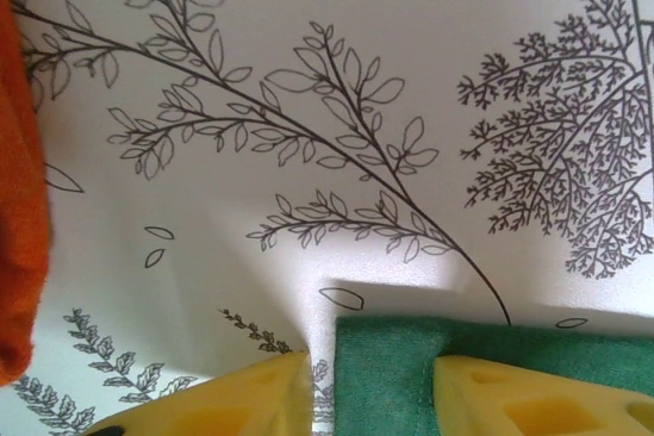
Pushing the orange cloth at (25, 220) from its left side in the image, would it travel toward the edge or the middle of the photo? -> The middle.
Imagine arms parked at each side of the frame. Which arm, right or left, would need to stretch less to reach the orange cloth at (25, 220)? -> Left.
